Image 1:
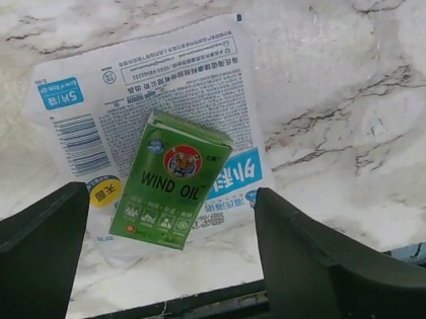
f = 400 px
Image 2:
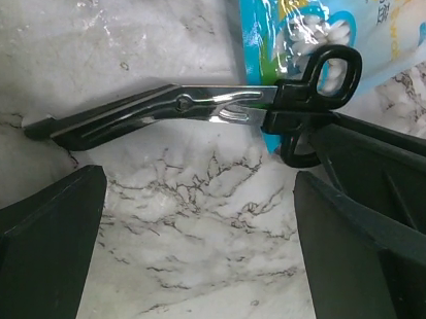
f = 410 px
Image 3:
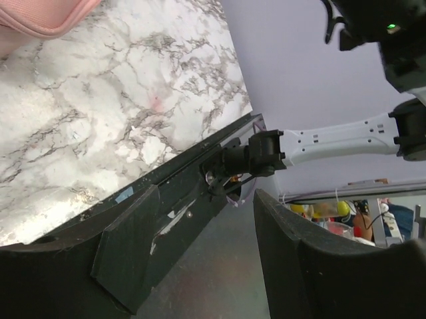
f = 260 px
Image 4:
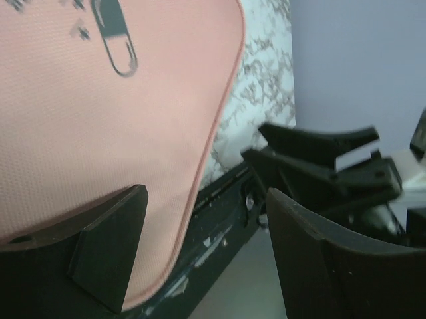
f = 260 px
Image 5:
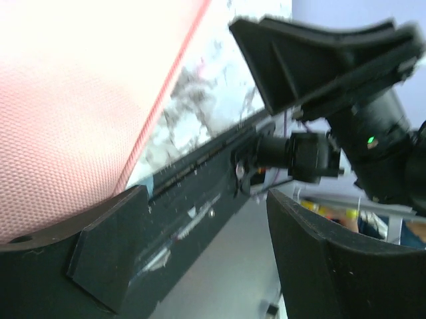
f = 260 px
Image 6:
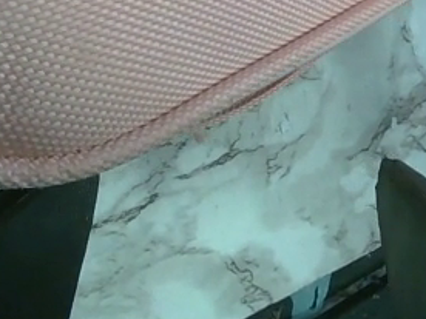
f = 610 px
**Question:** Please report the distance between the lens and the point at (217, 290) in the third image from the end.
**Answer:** 40.5 centimeters

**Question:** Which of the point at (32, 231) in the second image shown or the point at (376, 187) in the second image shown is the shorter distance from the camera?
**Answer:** The point at (32, 231) in the second image shown

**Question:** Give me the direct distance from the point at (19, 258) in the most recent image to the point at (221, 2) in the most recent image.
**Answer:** 5.8 centimeters

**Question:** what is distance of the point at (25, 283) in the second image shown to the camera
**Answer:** 9.1 centimeters

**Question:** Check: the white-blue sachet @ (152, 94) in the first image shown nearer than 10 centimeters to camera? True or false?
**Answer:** False

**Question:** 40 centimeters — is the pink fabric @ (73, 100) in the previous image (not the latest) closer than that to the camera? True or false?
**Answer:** True

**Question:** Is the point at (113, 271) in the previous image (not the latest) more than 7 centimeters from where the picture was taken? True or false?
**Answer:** True

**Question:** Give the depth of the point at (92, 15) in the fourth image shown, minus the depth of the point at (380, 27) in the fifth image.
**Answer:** -10.8 centimeters

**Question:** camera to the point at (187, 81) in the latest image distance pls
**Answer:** 11.2 centimeters

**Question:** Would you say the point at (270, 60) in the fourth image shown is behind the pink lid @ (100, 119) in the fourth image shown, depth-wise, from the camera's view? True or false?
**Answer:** True

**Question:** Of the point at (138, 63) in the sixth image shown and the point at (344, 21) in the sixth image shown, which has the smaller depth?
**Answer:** The point at (138, 63) in the sixth image shown

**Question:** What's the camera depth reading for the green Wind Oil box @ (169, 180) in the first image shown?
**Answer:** 16.1 centimeters

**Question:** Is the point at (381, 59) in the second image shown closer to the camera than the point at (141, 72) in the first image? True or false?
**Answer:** False

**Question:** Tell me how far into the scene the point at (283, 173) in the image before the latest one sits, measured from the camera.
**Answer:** 64.5 centimeters

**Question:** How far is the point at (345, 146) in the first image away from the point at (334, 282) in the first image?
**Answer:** 14.8 centimeters

